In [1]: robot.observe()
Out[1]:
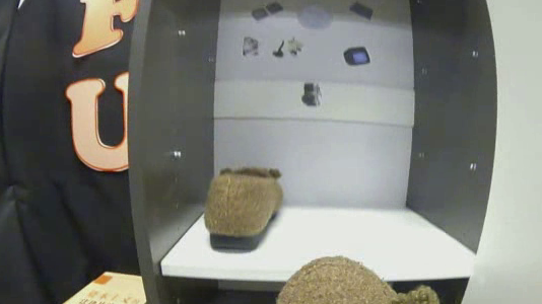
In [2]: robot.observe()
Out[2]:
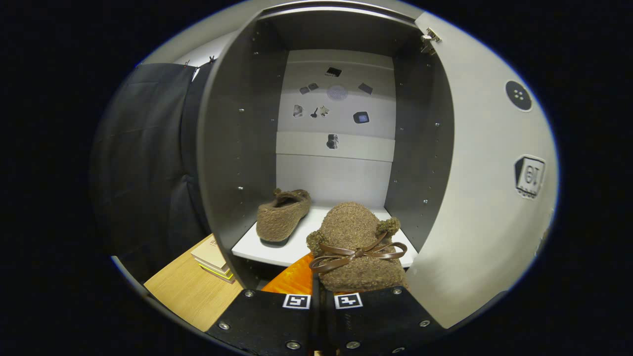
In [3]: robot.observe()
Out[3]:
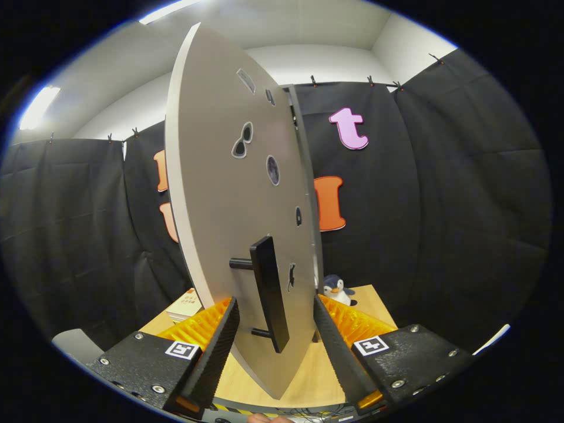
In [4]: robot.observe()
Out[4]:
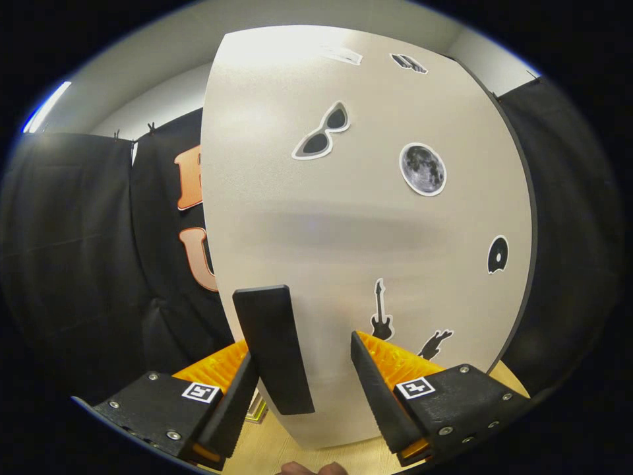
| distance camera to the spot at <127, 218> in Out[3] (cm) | 98 |
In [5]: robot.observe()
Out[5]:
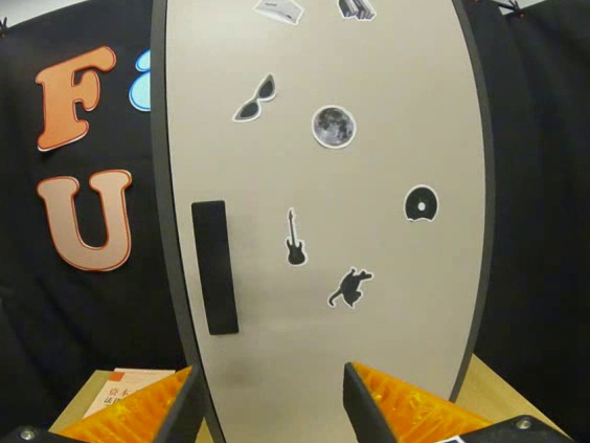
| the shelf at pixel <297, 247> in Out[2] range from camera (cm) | 27 |
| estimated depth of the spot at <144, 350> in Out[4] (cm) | 58 |
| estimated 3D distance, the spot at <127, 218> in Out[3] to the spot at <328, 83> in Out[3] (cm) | 154 |
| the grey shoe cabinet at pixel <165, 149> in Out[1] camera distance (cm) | 33 |
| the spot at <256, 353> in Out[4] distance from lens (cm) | 11 |
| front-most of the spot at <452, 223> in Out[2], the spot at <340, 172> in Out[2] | spot at <452, 223> in Out[2] |
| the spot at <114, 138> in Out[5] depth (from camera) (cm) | 75 |
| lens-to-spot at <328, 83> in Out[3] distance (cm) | 79 |
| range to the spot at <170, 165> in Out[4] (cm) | 74 |
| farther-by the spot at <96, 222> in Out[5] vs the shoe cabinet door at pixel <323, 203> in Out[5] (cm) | 44 |
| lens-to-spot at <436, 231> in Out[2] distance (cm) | 18 |
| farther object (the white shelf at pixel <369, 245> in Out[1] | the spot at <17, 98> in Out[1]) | spot at <17, 98> in Out[1] |
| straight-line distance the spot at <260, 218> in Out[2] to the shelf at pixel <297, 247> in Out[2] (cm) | 9 |
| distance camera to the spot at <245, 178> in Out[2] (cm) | 29 |
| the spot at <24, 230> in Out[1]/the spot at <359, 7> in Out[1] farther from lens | spot at <24, 230> in Out[1] |
